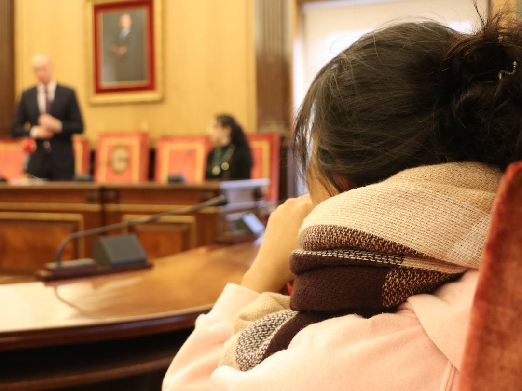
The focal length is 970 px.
Operator: Find the distance between the microphone stand and the camera. Report lengths in feet. Just the number.
Robot: 7.0
Operator: which is deeper the microphone base or the brown striped scarf at (373, 254)
Robot: microphone base
Operator: What's the physical length of the microphone base? Report lengths in feet. Just the number.
Robot: 0.8
Operator: Can you estimate how far the brown striped scarf at (373, 254) is from the microphone base at (84, 271)? Report lengths in feet. Just the number.
Robot: 2.8
